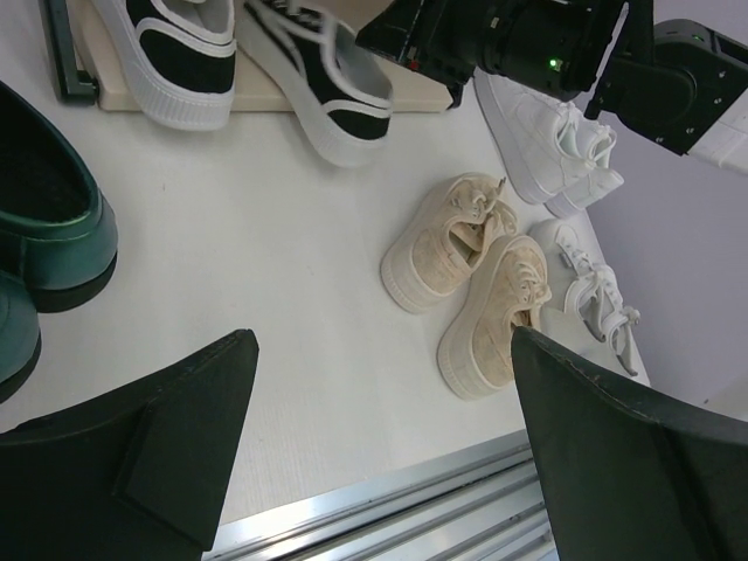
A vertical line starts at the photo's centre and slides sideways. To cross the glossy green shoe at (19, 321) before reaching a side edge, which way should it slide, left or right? left
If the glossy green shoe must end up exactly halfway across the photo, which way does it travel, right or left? right
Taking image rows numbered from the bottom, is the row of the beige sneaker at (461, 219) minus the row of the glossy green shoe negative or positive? positive
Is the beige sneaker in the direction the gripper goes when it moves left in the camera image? no
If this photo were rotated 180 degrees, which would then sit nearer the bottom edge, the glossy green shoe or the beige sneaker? the beige sneaker
